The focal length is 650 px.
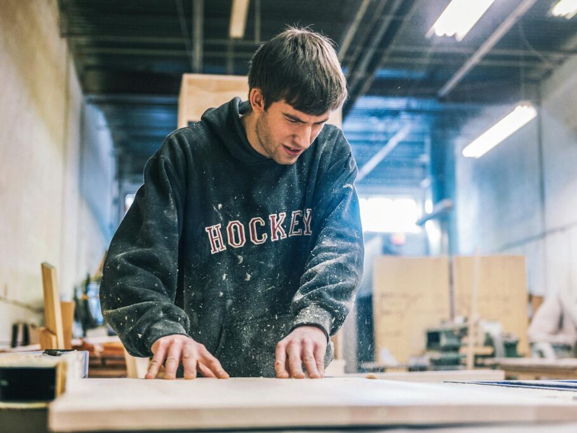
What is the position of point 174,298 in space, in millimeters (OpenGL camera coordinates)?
(-239, -172, -1376)

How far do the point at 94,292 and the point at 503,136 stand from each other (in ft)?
14.2

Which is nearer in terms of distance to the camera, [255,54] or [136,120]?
[255,54]

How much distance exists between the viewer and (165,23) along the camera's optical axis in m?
6.85

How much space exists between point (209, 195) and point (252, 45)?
6017 mm

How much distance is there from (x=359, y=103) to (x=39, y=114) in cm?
475

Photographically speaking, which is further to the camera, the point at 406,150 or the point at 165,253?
the point at 406,150

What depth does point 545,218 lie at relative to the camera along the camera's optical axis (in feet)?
26.2

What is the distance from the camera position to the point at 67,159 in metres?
7.04

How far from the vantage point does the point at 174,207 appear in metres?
1.36

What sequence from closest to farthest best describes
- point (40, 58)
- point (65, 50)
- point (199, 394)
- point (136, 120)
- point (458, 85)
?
point (199, 394)
point (40, 58)
point (65, 50)
point (458, 85)
point (136, 120)

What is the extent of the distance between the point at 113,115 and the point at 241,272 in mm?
8940

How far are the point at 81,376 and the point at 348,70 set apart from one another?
7006mm

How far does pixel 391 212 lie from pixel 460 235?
3166 millimetres

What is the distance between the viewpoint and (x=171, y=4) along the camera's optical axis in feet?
21.0

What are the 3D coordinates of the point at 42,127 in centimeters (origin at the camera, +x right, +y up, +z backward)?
(-214, 77, -570)

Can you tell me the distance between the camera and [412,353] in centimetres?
742

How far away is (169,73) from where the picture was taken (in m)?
7.79

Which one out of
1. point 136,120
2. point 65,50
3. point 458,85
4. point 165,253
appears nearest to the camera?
point 165,253

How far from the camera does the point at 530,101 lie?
7019 millimetres

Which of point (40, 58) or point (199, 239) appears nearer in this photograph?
point (199, 239)

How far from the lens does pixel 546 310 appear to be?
24.0 feet

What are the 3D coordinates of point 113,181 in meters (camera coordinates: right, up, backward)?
(-3.12, 0.62, -11.69)
